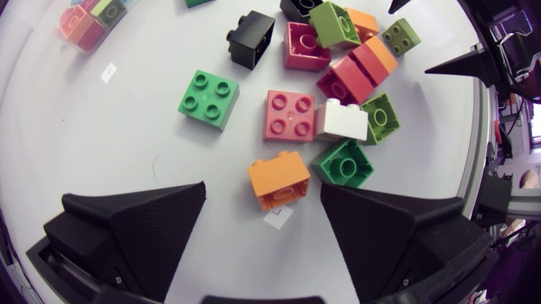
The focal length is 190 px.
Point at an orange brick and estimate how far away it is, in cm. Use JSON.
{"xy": [279, 174], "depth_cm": 10.3}
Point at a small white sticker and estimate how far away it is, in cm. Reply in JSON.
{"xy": [279, 214], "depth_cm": 13.3}
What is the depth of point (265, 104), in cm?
14.0
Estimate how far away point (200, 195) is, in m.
0.105
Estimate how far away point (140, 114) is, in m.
0.132
